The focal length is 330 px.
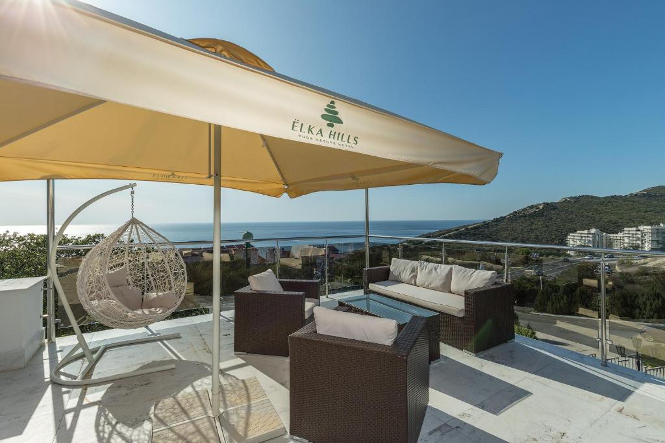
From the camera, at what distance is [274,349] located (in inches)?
131

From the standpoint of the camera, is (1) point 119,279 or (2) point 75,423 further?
(1) point 119,279

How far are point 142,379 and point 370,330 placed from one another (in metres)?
2.23

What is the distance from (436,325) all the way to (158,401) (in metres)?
2.50

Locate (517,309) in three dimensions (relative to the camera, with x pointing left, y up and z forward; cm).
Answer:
(-213, -102, 374)

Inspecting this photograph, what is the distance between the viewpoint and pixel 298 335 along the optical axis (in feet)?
6.70

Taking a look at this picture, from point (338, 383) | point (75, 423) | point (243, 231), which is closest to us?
point (338, 383)

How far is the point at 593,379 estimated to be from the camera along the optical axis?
283 centimetres

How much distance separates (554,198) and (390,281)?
36.4 meters

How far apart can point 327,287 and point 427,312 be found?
9.17 feet

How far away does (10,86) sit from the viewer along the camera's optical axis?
1419 mm

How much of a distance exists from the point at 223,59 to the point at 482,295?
3277 mm

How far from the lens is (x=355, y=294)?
5902 millimetres

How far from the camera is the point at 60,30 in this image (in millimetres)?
823

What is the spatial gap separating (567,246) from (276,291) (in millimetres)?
3148

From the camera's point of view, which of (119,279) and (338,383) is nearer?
(338,383)

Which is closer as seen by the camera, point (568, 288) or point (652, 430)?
point (652, 430)

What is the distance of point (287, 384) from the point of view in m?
2.78

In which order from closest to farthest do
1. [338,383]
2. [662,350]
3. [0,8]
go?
[0,8]
[338,383]
[662,350]

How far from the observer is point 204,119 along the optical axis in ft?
3.50

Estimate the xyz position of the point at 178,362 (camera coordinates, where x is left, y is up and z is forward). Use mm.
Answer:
(1524, -1392, 3215)

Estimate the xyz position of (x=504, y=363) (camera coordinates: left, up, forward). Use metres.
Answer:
(-1.66, -1.37, 3.14)

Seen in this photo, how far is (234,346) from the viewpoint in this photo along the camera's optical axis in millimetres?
3535
